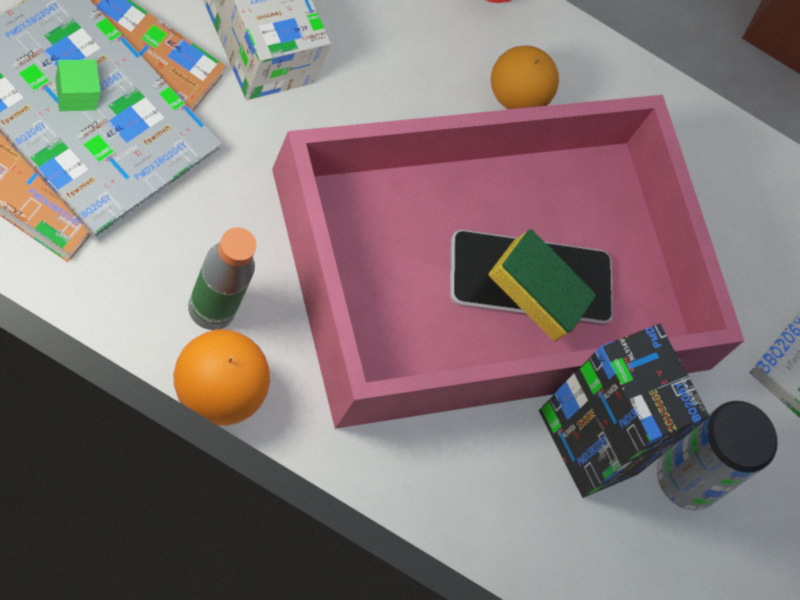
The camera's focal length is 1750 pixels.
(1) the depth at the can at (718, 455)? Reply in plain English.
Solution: The camera sees the can at (718, 455) at a depth of 151 centimeters.
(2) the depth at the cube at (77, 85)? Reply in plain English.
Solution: The camera sees the cube at (77, 85) at a depth of 155 centimeters.
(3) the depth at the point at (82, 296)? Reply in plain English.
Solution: The camera sees the point at (82, 296) at a depth of 154 centimeters.
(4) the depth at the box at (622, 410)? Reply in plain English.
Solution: The camera sees the box at (622, 410) at a depth of 147 centimeters.
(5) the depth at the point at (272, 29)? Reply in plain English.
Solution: The camera sees the point at (272, 29) at a depth of 162 centimeters.
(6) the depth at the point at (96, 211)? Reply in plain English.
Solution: The camera sees the point at (96, 211) at a depth of 155 centimeters.
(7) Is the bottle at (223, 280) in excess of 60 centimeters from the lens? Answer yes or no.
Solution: Yes.
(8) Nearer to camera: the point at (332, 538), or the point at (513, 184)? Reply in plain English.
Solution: Of the point at (513, 184) and the point at (332, 538), the one nearer the lens is the point at (332, 538).
